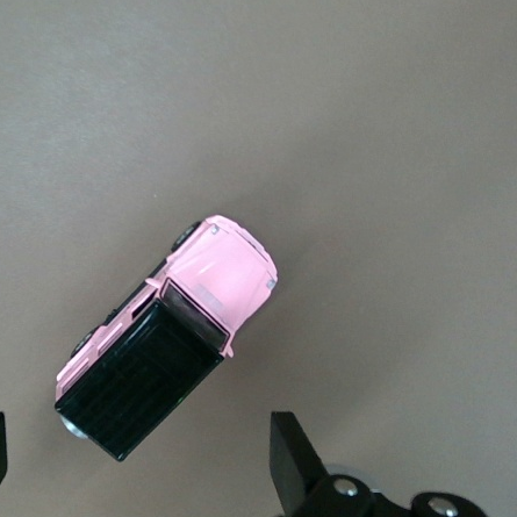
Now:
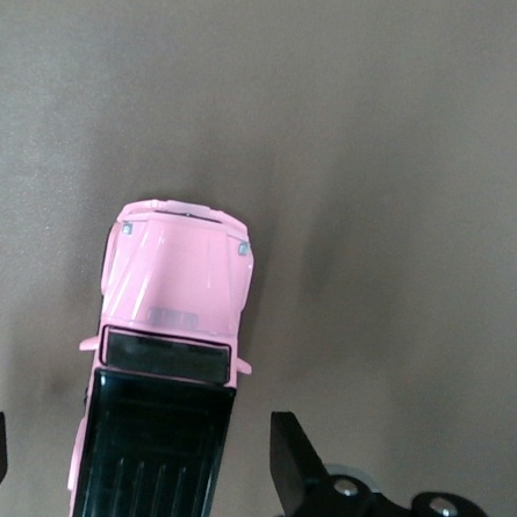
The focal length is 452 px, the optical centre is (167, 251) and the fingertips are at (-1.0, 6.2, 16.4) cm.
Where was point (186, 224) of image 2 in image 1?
[247, 249]
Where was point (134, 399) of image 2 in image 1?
[167, 328]
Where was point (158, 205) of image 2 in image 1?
[238, 228]
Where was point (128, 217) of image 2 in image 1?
[218, 224]
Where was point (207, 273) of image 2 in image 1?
[243, 284]
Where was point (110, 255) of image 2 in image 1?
[193, 239]
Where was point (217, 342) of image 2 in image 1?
[224, 327]
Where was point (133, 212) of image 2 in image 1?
[221, 222]
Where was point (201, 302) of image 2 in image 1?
[229, 298]
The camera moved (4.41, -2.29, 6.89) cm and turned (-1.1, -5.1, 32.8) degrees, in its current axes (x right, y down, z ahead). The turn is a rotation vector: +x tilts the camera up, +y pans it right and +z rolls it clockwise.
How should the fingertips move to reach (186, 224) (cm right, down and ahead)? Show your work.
Match in image 1: (247, 249)
Lens distortion: small
Without the rotation = (247, 249) rotated by (1.1, 5.1, -32.8) degrees = (271, 185)
Shift in x = 271 - 186 = 85 px
Pixels from centre = 271 - 167 = 104 px
Depth = (focal length × move right - pixels from centre × move ahead) / shift = (452 × 4.41 - 104 × 6.89) / 85 = (1993.32 - 716.56) / 85 = 1276.76 / 85 = 15.0 cm
Right of the camera = (x - centre x) × depth / focal length = (186 - 167) × 15.0 / 452 = 0.6 cm
Down from the camera = (y - centre y) × depth / focal length = (224 - 251) × 15.0 / 452 = -0.9 cm
Offset = (right, down, depth) - fingertips = (0.6, -0.9, 15.0) - (-1.0, 6.2, 16.4) = (1.6, -7.1, -1.4) cm
If I closed now, would that point be between the fingertips? no
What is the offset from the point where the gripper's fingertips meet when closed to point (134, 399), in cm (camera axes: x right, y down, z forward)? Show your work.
Match in image 1: (167, 328)
Lens distortion: small
Without the rotation = (167, 328) rotated by (1.1, 5.1, -32.8) degrees = (245, 297)
Shift in x = 245 - 134 = 111 px
Pixels from centre = 245 - 167 = 78 px
Depth = (focal length × move right - pixels from centre × move ahead) / shift = (452 × 4.41 - 78 × 6.89) / 111 = (1993.32 - 537.42) / 111 = 1455.9 / 111 = 13.1 cm
Right of the camera = (x - centre x) × depth / focal length = (134 - 167) × 13.1 / 452 = -1.0 cm
Down from the camera = (y - centre y) × depth / focal length = (399 - 251) × 13.1 / 452 = 4.3 cm
Offset = (right, down, depth) - fingertips = (-1.0, 4.3, 13.1) - (-1.0, 6.2, 16.4) = (0.0, -1.9, -3.3) cm
If I closed now, would that point be between the fingertips? no
